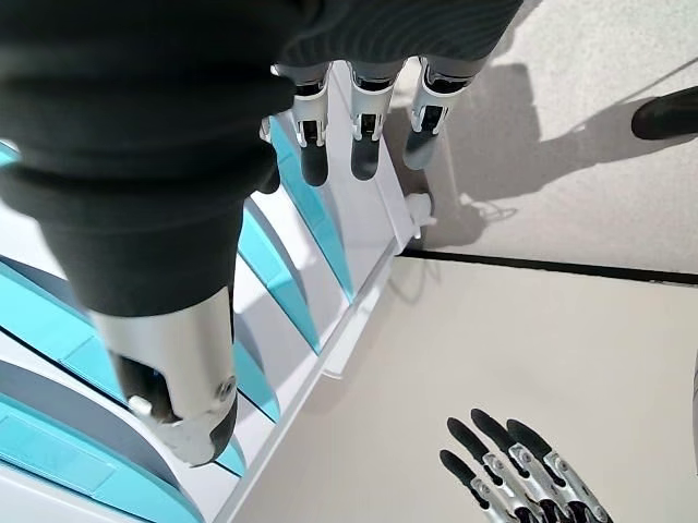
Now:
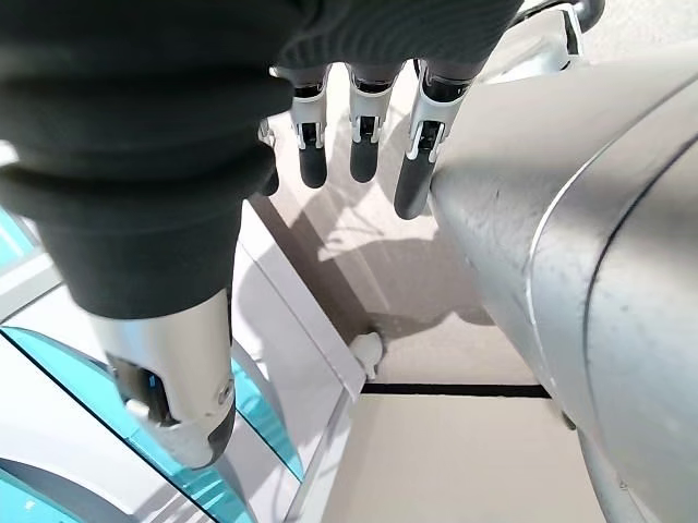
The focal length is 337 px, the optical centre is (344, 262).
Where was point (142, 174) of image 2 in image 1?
on the gripper
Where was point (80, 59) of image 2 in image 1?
on the gripper
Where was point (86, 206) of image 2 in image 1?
on the gripper
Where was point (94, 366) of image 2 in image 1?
hidden
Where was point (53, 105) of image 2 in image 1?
on the gripper
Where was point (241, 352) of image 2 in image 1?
hidden
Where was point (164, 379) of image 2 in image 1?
on the gripper
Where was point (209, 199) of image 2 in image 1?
on the gripper
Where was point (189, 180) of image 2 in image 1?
on the gripper
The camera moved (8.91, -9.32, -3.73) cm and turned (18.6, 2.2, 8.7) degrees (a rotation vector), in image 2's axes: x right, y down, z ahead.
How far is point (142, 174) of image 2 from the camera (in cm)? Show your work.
Match in image 1: it moves with the camera, so can't triangulate
Depth by eye ≈ 4.4 cm
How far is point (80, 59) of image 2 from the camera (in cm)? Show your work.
Match in image 1: it moves with the camera, so can't triangulate
Depth by eye ≈ 3.6 cm
